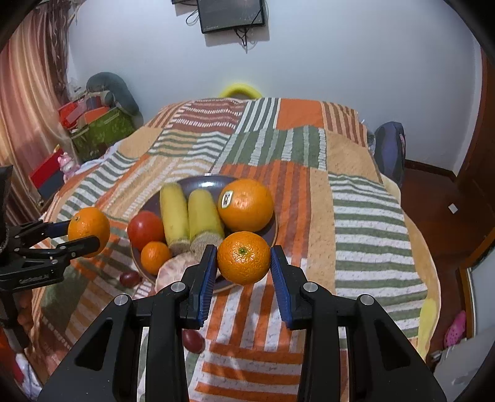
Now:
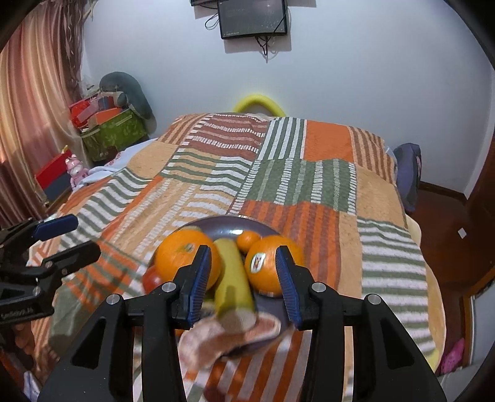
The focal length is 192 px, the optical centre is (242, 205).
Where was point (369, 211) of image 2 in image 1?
[340, 167]
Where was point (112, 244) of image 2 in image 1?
[104, 212]
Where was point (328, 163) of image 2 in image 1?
[298, 129]
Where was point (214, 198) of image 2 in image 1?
[195, 165]
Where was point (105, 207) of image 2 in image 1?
[98, 184]
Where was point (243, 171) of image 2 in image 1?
[221, 142]
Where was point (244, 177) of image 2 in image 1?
[222, 147]
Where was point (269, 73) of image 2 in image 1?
[249, 62]
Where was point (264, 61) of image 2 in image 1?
[243, 51]
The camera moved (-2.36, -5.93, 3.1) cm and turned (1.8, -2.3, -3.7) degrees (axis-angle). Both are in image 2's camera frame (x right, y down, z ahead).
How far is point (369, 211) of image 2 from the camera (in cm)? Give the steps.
Same point in image 1: (340, 167)
Lens distortion: too large to triangulate
Depth by eye ≈ 28.7 cm
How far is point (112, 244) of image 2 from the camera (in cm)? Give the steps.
Same point in image 1: (104, 212)
Lens distortion: too large to triangulate
Depth by eye ≈ 26.4 cm
